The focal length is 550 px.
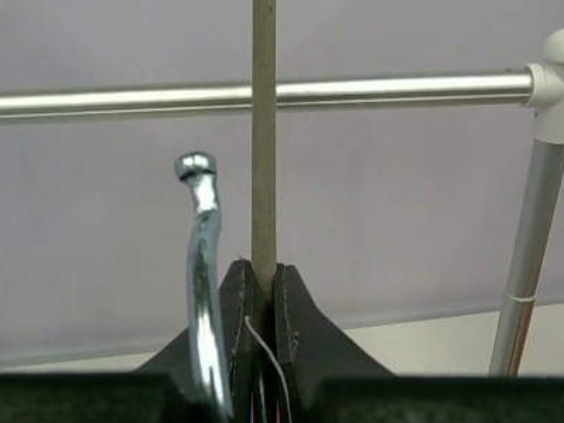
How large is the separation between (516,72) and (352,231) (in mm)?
494

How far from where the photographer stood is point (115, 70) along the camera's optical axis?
622 mm

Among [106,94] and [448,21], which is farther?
[448,21]

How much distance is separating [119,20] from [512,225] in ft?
2.02

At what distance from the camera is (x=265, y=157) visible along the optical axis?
13.6cm

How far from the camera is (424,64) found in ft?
2.21

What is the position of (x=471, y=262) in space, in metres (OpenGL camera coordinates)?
(0.293, -0.078, -0.853)

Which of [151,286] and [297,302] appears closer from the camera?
[297,302]

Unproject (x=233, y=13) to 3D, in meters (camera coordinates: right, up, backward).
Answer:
(-0.053, 0.219, -0.606)

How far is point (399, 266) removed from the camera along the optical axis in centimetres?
83.9

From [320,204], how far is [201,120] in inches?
7.92

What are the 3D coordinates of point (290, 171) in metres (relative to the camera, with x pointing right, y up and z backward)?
(0.011, 0.052, -0.725)

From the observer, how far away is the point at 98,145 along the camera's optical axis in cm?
67.1

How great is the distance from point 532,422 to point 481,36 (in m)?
0.71

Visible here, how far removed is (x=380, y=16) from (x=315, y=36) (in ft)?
0.26

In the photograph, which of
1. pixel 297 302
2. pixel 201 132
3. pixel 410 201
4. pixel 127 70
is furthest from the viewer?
pixel 410 201

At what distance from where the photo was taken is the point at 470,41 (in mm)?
664

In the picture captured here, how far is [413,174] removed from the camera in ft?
2.48

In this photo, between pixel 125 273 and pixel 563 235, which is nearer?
pixel 125 273

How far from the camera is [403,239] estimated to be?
2.662 feet

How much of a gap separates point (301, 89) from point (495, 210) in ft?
1.91

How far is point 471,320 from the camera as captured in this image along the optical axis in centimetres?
86.9

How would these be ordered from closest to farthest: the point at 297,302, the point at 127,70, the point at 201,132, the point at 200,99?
the point at 297,302, the point at 200,99, the point at 127,70, the point at 201,132
